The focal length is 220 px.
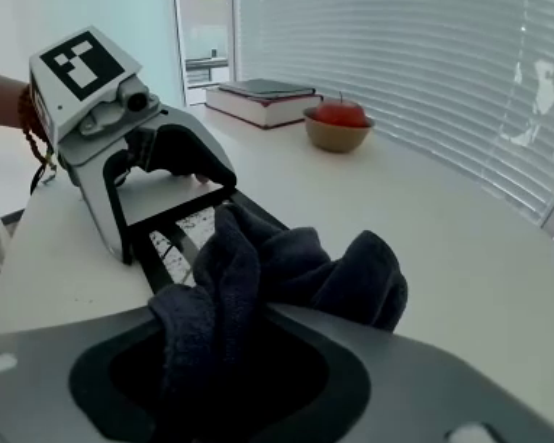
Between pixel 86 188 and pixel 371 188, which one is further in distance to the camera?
pixel 371 188

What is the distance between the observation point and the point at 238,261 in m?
0.11

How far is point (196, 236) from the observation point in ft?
0.58

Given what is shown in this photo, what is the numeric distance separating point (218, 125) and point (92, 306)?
0.41 m

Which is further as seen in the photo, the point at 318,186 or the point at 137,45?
the point at 137,45

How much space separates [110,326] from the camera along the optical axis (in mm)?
63

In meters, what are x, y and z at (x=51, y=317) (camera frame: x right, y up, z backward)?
(-0.159, -0.079, -0.103)

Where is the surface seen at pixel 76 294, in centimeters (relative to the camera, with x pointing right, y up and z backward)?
(-15.0, -6.3, -12.2)

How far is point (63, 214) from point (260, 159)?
0.27 m

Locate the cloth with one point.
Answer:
(274,274)

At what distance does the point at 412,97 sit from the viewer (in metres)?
0.41

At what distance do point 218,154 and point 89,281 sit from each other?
0.17 meters

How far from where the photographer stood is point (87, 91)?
108 millimetres

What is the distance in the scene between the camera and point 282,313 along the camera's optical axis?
0.09 m

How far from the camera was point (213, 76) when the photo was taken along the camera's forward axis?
6.644 feet

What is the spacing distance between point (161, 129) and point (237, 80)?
2.861 feet

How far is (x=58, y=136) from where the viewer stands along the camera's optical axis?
10.6 centimetres
